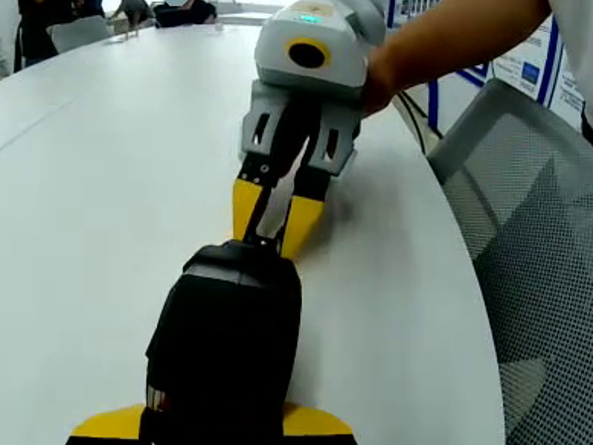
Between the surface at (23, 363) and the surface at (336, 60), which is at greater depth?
That's the surface at (336, 60).
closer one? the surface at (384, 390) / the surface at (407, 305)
The nearer one is the surface at (384, 390).
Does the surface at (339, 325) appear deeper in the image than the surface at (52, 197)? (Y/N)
N
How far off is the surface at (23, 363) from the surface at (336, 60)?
My estimate is 262 mm.
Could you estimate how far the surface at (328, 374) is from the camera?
It's 161 mm away.
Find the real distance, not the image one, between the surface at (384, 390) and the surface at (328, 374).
I'd say 35 mm.
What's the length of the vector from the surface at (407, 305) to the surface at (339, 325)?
It comes to 56 mm.
